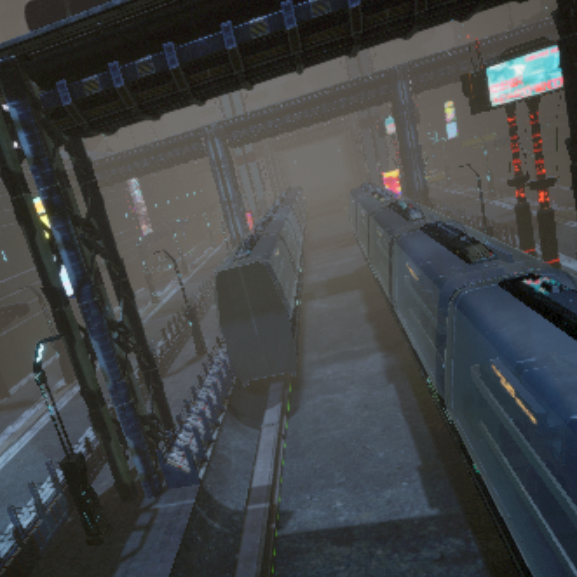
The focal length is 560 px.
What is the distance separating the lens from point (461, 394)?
1221cm

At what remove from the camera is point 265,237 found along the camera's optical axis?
29.2 m

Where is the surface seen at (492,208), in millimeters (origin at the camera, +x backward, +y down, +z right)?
(-49244, -6297, 16396)

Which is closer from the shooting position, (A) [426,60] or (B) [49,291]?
(B) [49,291]

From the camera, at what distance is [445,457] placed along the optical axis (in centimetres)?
1642

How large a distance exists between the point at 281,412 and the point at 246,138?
89.1 ft

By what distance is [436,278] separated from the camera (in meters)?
15.3

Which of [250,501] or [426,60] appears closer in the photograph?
[250,501]

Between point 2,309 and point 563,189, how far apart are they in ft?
144

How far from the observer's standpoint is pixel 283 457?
59.7 feet

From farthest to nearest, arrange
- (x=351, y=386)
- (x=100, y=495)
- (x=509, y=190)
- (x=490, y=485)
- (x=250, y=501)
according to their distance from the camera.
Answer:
(x=509, y=190)
(x=351, y=386)
(x=100, y=495)
(x=250, y=501)
(x=490, y=485)

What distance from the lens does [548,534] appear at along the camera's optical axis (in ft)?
25.3

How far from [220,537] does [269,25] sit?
40.9 feet

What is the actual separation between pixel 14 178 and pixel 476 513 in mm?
14028

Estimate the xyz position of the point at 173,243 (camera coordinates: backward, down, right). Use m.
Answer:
(-69.54, -5.47, -14.74)

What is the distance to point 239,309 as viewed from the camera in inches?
864

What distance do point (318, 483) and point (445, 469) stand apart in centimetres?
360

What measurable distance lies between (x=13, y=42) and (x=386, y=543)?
1426 cm

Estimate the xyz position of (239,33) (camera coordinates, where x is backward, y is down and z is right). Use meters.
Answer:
(-12.67, -5.47, -1.15)

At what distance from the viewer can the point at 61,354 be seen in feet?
92.9

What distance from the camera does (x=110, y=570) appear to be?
12.5 meters

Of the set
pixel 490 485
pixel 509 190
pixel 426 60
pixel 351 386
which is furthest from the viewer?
pixel 509 190

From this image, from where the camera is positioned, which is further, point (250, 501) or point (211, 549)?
point (250, 501)
